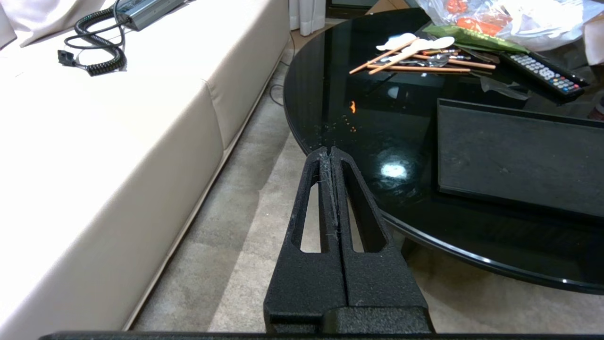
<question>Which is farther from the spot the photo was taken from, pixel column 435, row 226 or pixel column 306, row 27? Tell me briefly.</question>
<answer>Probably pixel column 306, row 27.</answer>
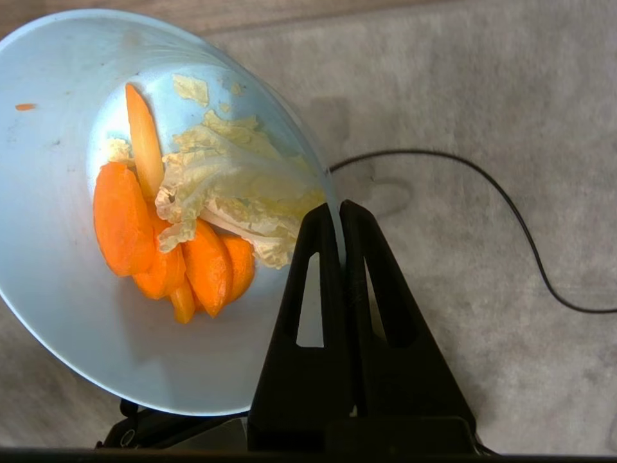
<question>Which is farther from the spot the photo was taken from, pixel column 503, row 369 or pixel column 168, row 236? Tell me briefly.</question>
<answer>Probably pixel column 503, row 369.</answer>
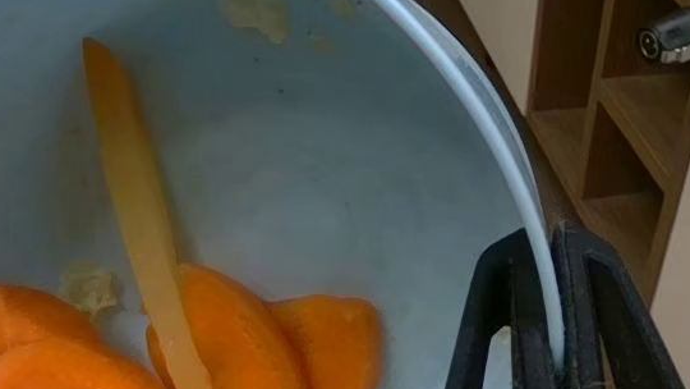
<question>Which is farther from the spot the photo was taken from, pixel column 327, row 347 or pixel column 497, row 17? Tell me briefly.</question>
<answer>Probably pixel column 497, row 17.</answer>
